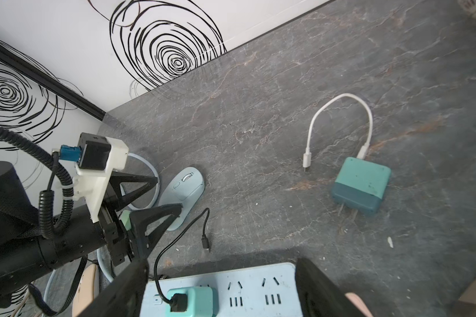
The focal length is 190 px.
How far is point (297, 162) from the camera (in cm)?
27.0
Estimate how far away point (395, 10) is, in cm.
28.1
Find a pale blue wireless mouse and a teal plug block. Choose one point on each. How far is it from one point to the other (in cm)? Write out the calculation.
Pale blue wireless mouse: pixel (183, 191), depth ≈ 31.9 cm
Teal plug block: pixel (363, 178), depth ≈ 19.8 cm
Gap in the image plane ≈ 20.9 cm
Depth gap = 31.9 − 19.8 = 12.1 cm
Straight-line distance = √(gap in the image plane² + depth gap²) = √(20.9² + 12.1²) = 24.1 cm
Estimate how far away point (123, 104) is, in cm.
68.8
